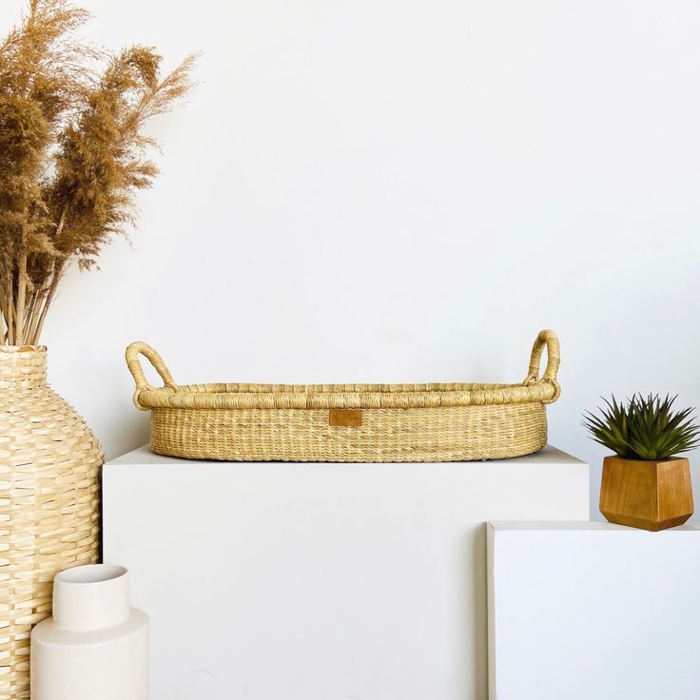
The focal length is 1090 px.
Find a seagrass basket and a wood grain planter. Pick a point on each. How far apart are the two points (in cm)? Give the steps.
Seagrass basket: at (347, 418), depth ~ 204.6 cm
Wood grain planter: at (646, 493), depth ~ 196.2 cm
Offset in the image plane ~ 55.5 cm
Depth offset = 204.6 - 196.2 = 8.4 cm
Straight-line distance = sqrt(offset in the image plane**2 + depth offset**2) = sqrt(55.5**2 + 8.4**2) = 56.1 cm
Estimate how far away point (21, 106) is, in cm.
192.4
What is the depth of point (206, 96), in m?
2.500
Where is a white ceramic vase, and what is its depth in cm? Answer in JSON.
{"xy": [90, 639], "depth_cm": 184.2}
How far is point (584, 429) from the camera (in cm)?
247.9
